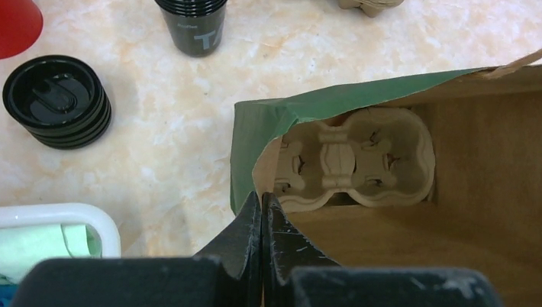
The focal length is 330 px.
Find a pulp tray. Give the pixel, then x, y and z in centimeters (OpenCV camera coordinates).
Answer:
(355, 159), at (9.2, 0.6, 36.5)

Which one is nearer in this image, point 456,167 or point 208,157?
point 456,167

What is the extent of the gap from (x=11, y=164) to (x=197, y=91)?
230mm

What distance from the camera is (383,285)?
32mm

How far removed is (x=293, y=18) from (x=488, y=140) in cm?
31.5

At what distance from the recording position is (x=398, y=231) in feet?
1.03

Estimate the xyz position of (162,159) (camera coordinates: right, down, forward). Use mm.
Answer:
(-129, 7, 389)

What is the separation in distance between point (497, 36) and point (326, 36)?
10.99 inches

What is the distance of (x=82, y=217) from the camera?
258 millimetres

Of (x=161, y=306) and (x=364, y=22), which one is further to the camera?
(x=364, y=22)

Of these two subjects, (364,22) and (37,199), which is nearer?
(37,199)

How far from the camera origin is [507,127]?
0.26m

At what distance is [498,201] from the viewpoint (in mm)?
275

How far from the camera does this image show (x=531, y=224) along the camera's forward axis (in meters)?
0.25

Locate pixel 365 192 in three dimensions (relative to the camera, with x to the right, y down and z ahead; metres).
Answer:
(0.104, 0.043, 0.368)

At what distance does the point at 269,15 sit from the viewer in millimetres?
483

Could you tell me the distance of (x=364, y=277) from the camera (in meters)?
0.03

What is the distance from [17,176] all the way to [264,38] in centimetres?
35.1
